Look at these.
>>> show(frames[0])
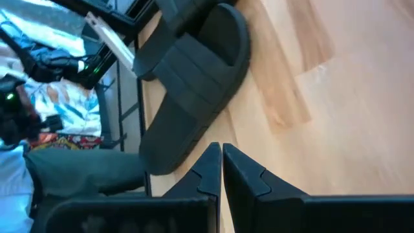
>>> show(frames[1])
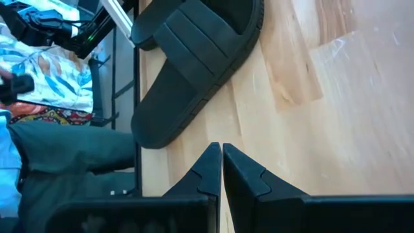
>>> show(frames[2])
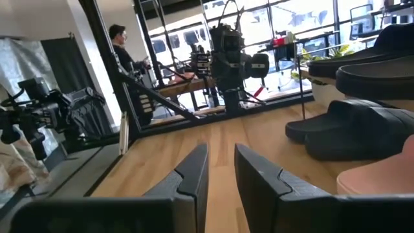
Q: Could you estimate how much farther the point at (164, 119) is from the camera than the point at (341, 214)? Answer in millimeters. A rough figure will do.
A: 808 mm
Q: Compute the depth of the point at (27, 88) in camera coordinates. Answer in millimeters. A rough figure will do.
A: 718 mm
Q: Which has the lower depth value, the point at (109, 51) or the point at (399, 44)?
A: the point at (399, 44)
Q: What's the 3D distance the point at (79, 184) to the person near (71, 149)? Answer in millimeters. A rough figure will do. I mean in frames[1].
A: 116 mm
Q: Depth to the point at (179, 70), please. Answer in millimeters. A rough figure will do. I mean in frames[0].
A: 268 mm
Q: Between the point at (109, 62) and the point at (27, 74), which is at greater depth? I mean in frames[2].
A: the point at (27, 74)
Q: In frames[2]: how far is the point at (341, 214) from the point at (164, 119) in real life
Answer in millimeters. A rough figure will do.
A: 831 mm
